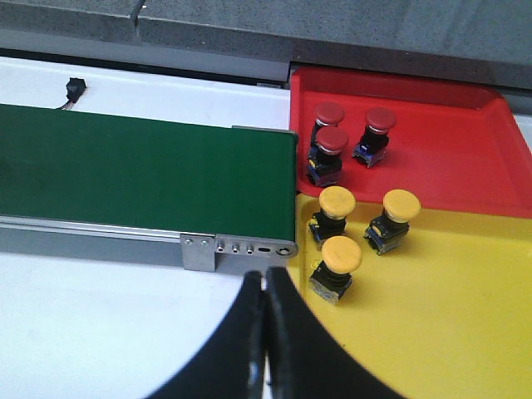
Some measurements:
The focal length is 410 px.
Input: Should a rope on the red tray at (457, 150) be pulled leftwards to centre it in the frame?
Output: Yes
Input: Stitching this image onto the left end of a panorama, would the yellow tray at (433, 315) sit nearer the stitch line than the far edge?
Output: Yes
